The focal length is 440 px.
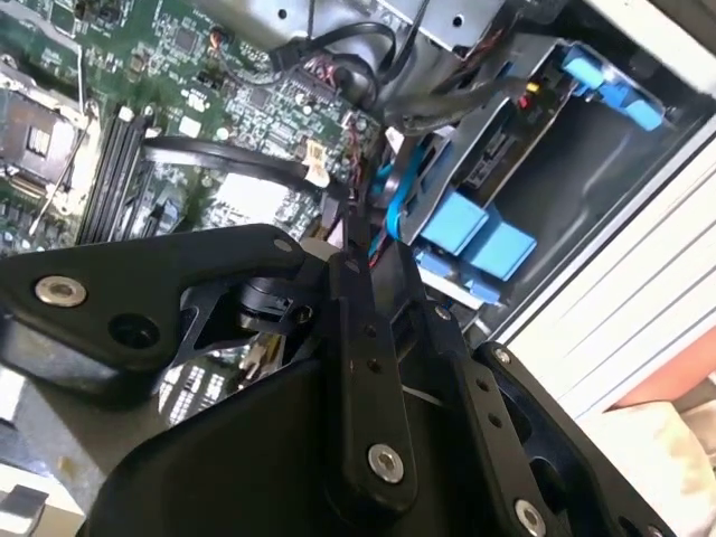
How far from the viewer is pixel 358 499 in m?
0.06

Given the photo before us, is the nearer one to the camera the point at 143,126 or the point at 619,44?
the point at 619,44

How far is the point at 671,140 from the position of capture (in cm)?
18.8

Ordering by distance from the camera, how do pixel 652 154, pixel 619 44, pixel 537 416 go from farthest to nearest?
pixel 652 154 > pixel 619 44 > pixel 537 416

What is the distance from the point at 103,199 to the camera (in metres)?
0.34

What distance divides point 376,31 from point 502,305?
7.38 inches

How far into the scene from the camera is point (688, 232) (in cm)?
38.1

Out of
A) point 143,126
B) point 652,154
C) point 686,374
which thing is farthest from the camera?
point 686,374

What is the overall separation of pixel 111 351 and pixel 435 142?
22.6 centimetres

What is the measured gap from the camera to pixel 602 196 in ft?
0.71

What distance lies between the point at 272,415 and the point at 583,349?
1.504 ft

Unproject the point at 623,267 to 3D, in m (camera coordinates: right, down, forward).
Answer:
(0.244, 0.000, 0.401)

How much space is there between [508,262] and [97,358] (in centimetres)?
19.5

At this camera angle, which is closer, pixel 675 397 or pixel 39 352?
pixel 39 352

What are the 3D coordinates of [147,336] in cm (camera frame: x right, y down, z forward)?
(-3.3, 1.1, 6.9)

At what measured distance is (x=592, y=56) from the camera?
17.5 centimetres

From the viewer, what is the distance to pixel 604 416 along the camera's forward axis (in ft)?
1.91

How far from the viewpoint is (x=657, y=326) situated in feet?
1.43

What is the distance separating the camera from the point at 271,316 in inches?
4.21

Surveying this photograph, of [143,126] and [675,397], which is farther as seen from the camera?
[675,397]

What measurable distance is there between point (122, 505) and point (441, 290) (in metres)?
0.19

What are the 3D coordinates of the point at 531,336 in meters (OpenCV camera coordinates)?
(0.177, 0.069, 0.444)

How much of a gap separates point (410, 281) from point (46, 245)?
14.50 inches
